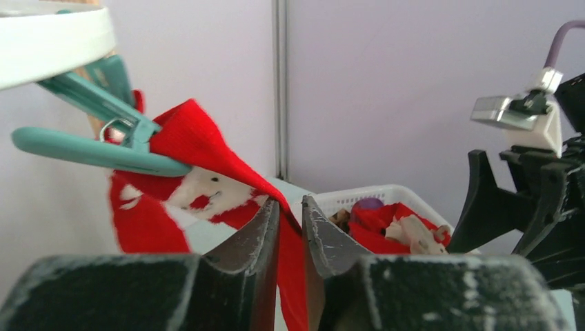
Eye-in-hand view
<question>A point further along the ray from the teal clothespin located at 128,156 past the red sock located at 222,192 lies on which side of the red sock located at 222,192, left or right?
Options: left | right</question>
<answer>right</answer>
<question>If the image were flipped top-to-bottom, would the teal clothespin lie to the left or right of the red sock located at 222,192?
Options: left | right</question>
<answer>left</answer>
